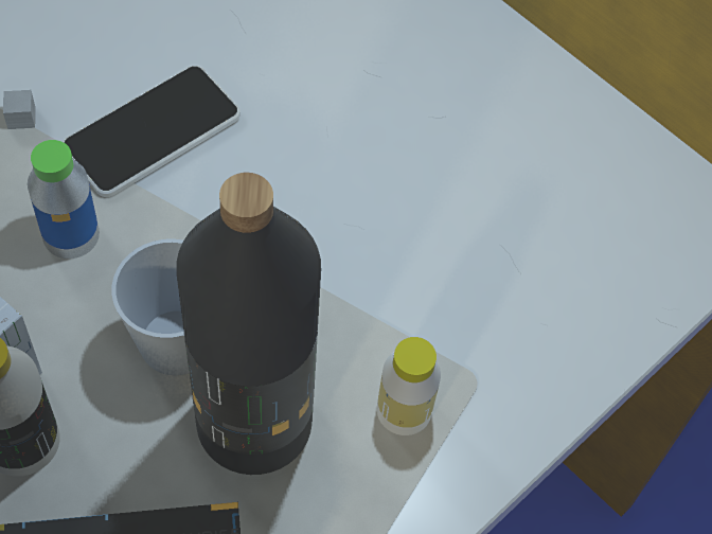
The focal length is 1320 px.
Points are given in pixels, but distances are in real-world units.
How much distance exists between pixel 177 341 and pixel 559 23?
47.7 cm

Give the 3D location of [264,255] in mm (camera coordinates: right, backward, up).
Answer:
(-52, -751, 6)

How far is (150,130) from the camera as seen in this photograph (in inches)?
43.99

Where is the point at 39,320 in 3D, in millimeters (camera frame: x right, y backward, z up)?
(-249, -1030, -42)

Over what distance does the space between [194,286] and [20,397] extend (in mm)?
183

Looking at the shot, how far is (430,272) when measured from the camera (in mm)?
1073

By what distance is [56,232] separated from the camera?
1.025 metres

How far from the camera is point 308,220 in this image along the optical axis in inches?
42.99

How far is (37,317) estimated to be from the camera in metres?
1.032

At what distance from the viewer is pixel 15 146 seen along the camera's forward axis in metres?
1.112

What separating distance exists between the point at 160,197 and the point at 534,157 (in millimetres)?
321

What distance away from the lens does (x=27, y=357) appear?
0.898m

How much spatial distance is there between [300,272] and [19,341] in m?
0.276

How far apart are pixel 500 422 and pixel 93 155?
1.325 ft

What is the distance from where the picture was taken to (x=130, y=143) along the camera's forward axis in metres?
1.110

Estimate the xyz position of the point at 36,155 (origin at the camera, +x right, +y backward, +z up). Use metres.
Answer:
(-0.238, -0.975, 0.083)

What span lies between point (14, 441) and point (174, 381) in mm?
143

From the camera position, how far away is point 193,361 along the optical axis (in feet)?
2.808
